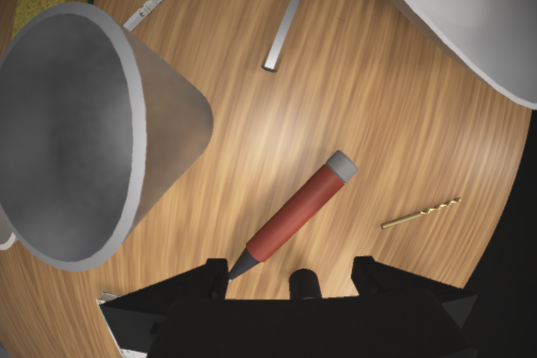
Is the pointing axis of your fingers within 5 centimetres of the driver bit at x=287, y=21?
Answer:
No.
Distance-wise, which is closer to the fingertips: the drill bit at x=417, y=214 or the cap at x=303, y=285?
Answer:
cap
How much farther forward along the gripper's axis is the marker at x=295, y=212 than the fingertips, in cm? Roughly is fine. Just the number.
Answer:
2
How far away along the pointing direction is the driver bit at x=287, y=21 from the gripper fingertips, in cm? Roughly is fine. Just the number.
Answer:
3
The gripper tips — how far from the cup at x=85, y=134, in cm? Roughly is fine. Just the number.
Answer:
11
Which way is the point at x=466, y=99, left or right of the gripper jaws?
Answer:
right
